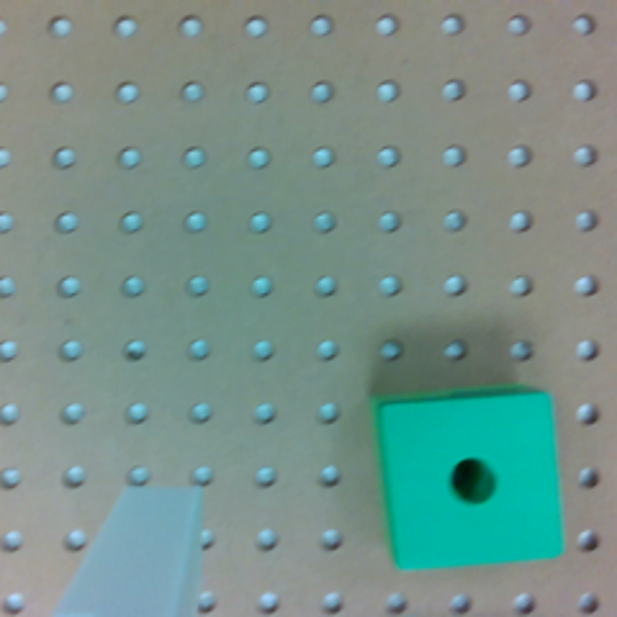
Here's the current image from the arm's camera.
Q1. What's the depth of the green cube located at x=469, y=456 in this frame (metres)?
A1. 0.36 metres, roughly.

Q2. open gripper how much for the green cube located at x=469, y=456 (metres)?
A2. About 0.08 metres.

